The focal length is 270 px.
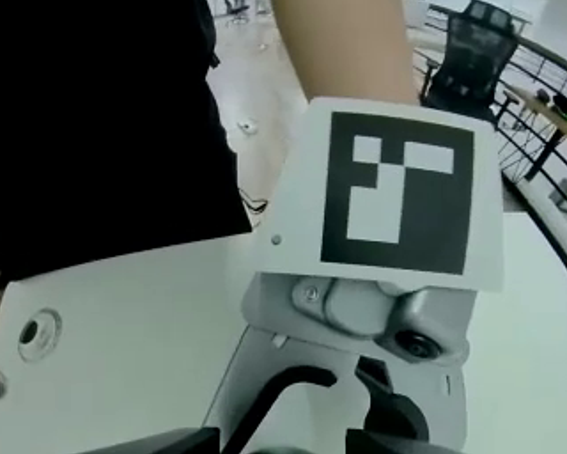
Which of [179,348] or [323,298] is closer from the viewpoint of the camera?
[323,298]

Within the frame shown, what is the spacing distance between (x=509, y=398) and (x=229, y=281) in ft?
1.047

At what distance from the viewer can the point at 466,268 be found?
9.3 cm

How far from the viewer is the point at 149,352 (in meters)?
0.227

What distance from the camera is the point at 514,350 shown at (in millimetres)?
212

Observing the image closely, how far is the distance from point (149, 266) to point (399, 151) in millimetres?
290

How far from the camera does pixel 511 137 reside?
1.926 m

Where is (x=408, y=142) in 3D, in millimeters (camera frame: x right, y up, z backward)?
(48, 35, -103)

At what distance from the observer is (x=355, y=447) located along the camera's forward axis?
0.056m

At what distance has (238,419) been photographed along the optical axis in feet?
0.348

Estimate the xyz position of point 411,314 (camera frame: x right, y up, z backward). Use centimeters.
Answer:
(5.1, -3.2, -9.4)

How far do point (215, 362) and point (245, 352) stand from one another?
0.129 meters

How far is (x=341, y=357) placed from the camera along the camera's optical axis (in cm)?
10.9

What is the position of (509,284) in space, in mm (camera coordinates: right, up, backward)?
(283, -55, -271)

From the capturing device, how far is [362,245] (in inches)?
3.91

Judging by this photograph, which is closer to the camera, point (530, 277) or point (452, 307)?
point (452, 307)

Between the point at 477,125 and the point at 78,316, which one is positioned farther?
the point at 78,316

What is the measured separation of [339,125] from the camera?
0.355 ft

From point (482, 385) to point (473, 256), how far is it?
0.204 meters

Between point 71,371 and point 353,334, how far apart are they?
0.296m

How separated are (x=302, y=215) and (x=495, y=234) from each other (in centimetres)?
7.9
